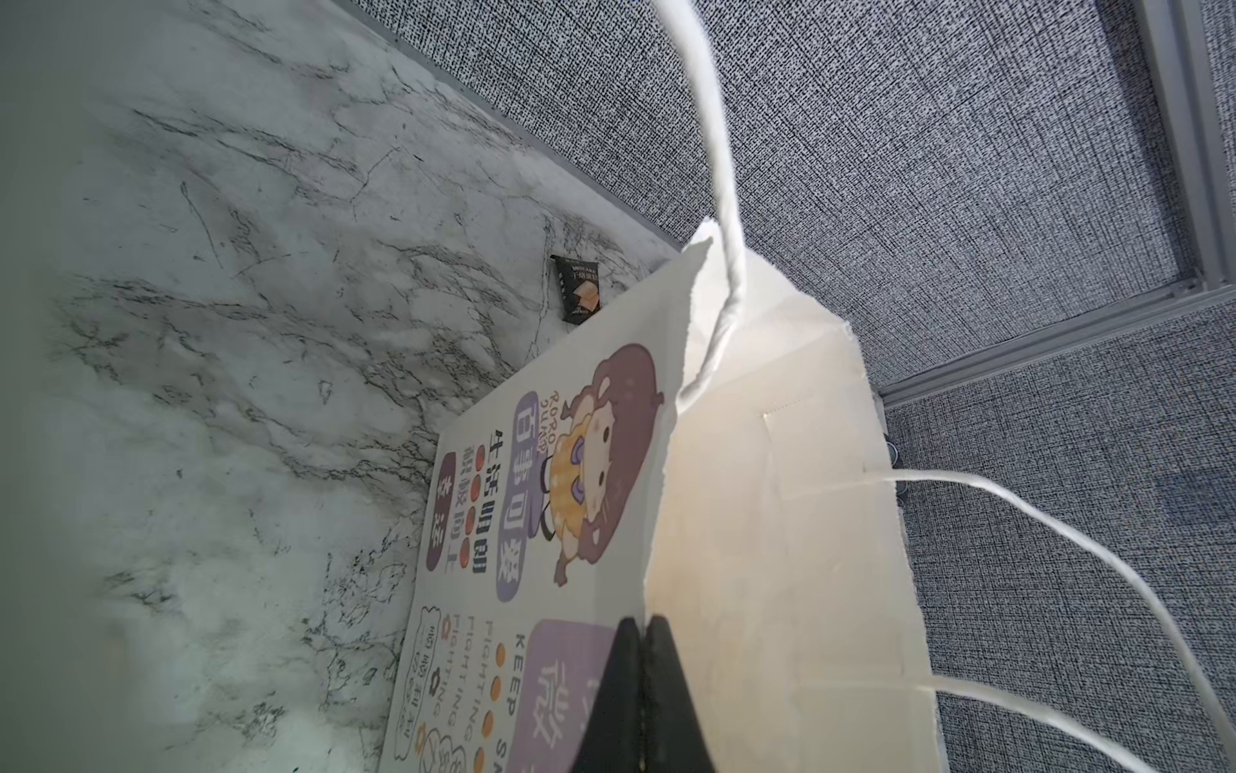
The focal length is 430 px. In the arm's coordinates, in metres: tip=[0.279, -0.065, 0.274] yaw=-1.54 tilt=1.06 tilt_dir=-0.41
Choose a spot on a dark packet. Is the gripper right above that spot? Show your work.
Dark packet: at (577, 272)
Going straight down, the gripper lands at: (562, 640)
Error right in the picture ~ 0.114 m
Error up in the picture ~ 0.318 m
Picture right, in the arm's axes = (cos(yaw), sin(yaw)) = (cos(-1.54), sin(-1.54)) = (0.031, -1.000)
Picture up, in the arm's axes = (-sin(yaw), cos(yaw)) = (1.000, 0.031)
Move = error right * picture right + error up * picture up = 0.114 * (0.031, -1.000) + 0.318 * (1.000, 0.031) = (0.322, -0.104) m
Target = tip + move = (0.279, -0.065) + (0.322, -0.104) = (0.601, -0.169) m
Distance to move = sqrt(0.322**2 + (-0.104)**2) = 0.338 m
Lined up (within 0.02 m)? 0.338 >= 0.02, so no
